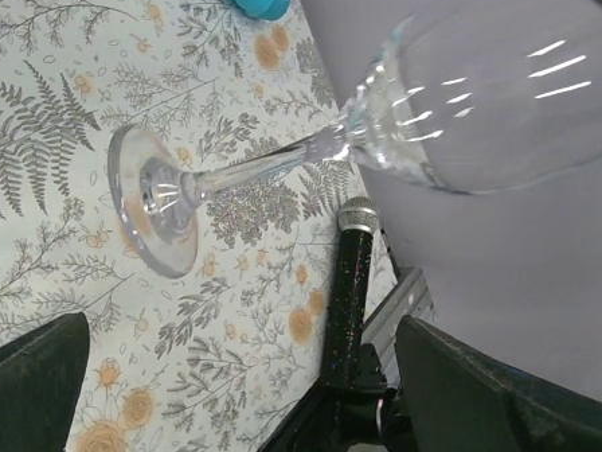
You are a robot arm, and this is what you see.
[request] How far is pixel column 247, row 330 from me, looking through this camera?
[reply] 50.3 cm
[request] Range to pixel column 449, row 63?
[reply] 18.2 cm
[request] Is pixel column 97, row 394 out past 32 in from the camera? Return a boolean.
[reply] False
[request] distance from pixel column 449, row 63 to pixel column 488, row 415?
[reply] 12.3 cm
